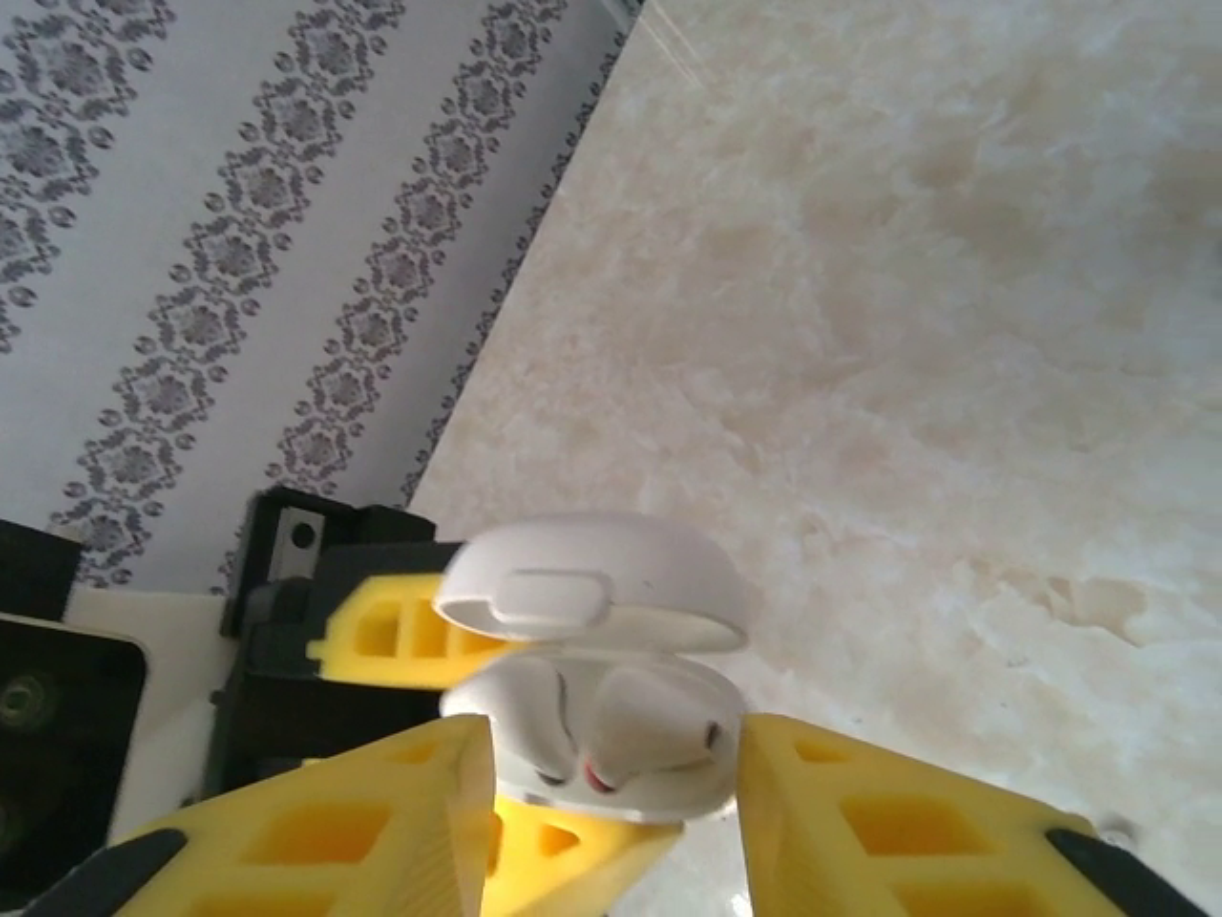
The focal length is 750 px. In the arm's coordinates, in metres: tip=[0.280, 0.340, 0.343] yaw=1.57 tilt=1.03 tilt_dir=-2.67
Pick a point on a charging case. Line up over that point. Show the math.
Charging case: at (608, 593)
Spot straight below the gripper: (646, 752)
Offset right in the picture ≈ 0.004 m
Offset up in the picture ≈ 0.018 m
Picture right, in the arm's axes = (cos(yaw), sin(yaw)) = (cos(1.57), sin(1.57)) = (0.001, 1.000)
Picture up, in the arm's axes = (-sin(yaw), cos(yaw)) = (-1.000, 0.001)
Move = offset right * picture right + offset up * picture up = 0.004 * (0.001, 1.000) + 0.018 * (-1.000, 0.001) = (-0.018, 0.004) m
Goal = tip + move = (0.280, 0.340) + (-0.018, 0.004) = (0.262, 0.344) m
Distance to move = sqrt((-0.018)^2 + 0.004^2) = 0.018 m
Lined up to begin with (within 0.02 m)? 0.018 < 0.02, so yes
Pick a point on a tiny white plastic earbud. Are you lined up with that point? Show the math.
Tiny white plastic earbud: at (520, 692)
Spot straight below the gripper: (646, 752)
Offset right in the picture ≈ -0.014 m
Offset up in the picture ≈ 0.008 m
Picture right, in the arm's axes = (cos(yaw), sin(yaw)) = (cos(1.57), sin(1.57)) = (0.001, 1.000)
Picture up, in the arm's axes = (-sin(yaw), cos(yaw)) = (-1.000, 0.001)
Move = offset right * picture right + offset up * picture up = -0.014 * (0.001, 1.000) + 0.008 * (-1.000, 0.001) = (-0.008, -0.014) m
Goal = tip + move = (0.280, 0.340) + (-0.008, -0.014) = (0.272, 0.326) m
Distance to move = sqrt((-0.008)^2 + (-0.014)^2) = 0.016 m
Lined up (within 0.02 m)? 0.016 < 0.02, so yes
